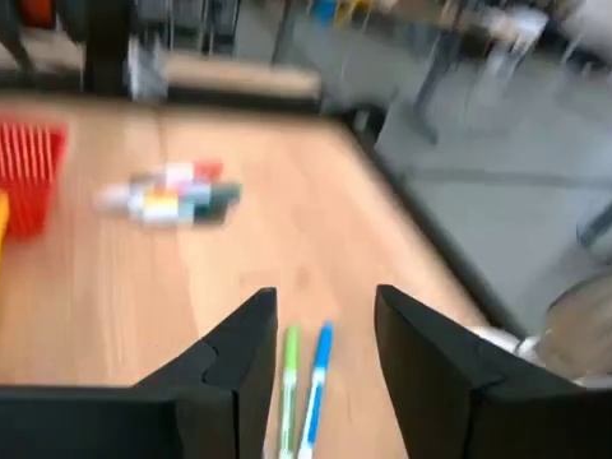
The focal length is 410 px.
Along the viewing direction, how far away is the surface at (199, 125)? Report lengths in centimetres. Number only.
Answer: 57.6
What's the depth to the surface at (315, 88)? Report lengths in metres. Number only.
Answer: 0.760
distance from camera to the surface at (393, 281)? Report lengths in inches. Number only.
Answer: 17.8
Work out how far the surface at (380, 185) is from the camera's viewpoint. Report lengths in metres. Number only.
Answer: 0.598
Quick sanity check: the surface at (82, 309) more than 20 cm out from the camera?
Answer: Yes.
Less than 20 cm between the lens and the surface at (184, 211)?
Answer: No.
